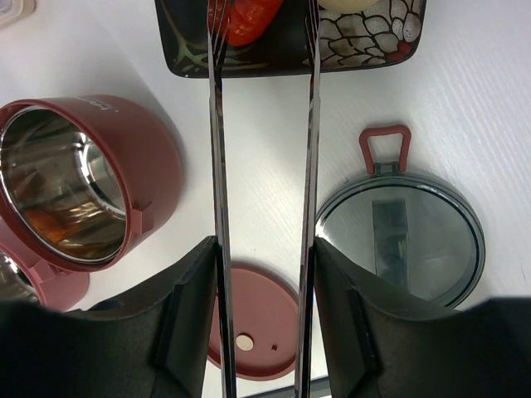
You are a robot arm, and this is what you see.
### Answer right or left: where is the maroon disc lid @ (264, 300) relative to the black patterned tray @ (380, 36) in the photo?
left

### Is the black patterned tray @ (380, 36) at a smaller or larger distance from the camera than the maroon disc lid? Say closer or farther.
closer

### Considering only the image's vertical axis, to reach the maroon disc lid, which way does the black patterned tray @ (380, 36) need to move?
down

